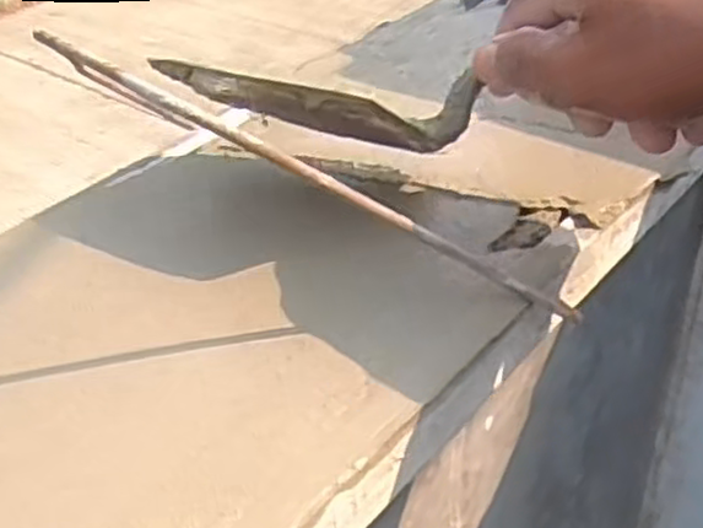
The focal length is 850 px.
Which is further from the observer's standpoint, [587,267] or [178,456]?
[587,267]

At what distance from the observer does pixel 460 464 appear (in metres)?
0.41

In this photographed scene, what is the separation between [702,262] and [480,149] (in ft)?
0.83

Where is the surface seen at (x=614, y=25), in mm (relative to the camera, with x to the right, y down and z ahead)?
(91, -82, 294)

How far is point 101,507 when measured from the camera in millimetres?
275

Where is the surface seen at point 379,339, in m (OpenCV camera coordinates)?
(0.011, 0.030, 0.337)

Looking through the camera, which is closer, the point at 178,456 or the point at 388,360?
the point at 178,456

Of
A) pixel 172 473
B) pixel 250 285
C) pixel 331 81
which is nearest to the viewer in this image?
pixel 172 473

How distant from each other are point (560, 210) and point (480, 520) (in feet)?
0.56

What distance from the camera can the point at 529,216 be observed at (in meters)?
0.40

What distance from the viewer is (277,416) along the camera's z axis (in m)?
0.31

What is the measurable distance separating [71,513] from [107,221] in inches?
7.30

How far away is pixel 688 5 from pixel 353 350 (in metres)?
0.17

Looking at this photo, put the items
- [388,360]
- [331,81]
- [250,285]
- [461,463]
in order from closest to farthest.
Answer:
[388,360], [250,285], [461,463], [331,81]

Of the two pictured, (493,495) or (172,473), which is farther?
(493,495)

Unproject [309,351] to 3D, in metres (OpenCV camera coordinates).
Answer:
(-0.016, 0.035, 0.335)

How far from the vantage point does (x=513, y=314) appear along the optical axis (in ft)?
1.14

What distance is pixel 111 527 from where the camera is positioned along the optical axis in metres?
0.27

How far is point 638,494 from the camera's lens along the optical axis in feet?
2.49

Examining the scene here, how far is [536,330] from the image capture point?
0.37 metres

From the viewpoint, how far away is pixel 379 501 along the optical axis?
30.8 centimetres

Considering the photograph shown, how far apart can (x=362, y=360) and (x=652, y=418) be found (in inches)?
17.75
